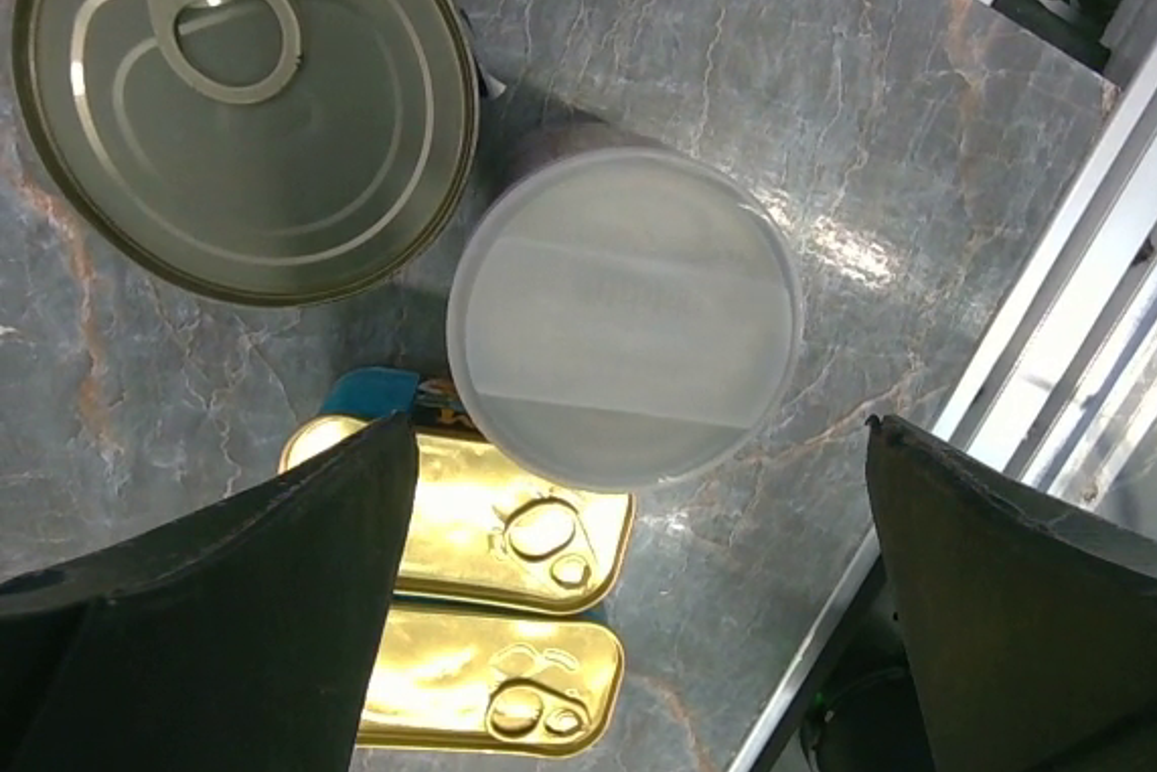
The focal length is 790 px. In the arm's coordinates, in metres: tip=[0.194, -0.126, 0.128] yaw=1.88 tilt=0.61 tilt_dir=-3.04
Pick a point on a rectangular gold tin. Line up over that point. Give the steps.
Rectangular gold tin: pixel (467, 681)
Going straight down, the gripper lands at: (638, 442)
Error right in the image: about -0.044 m
Error up in the image: about -0.111 m
Image right, in the arm's axes = (cos(yaw), sin(yaw)) = (cos(1.88), sin(1.88)) = (-0.304, 0.953)
Image up, in the arm's axes = (-sin(yaw), cos(yaw)) = (-0.953, -0.304)
Move = error right * image right + error up * image up = -0.044 * (-0.304, 0.953) + (-0.111) * (-0.953, -0.304) = (0.119, -0.008) m
Target = tip + move = (0.194, -0.126) + (0.119, -0.008) = (0.313, -0.134) m
Length of the move = sqrt(0.119^2 + (-0.008)^2) = 0.119 m
Lined up before the move (within 0.02 m)? 0.119 >= 0.02, so no
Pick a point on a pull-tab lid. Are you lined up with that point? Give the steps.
Pull-tab lid: pixel (240, 53)
Going straight down, the gripper lands at: (638, 442)
Error right in the image: about -0.066 m
Error up in the image: about 0.070 m
Image right, in the arm's axes = (cos(yaw), sin(yaw)) = (cos(1.88), sin(1.88)) = (-0.304, 0.953)
Image up, in the arm's axes = (-sin(yaw), cos(yaw)) = (-0.953, -0.304)
Move = error right * image right + error up * image up = -0.066 * (-0.304, 0.953) + 0.070 * (-0.953, -0.304) = (-0.047, -0.084) m
Target = tip + move = (0.194, -0.126) + (-0.047, -0.084) = (0.147, -0.210) m
Length of the move = sqrt((-0.047)^2 + (-0.084)^2) = 0.096 m
Lined up (within 0.02 m)? 0.096 >= 0.02, so no
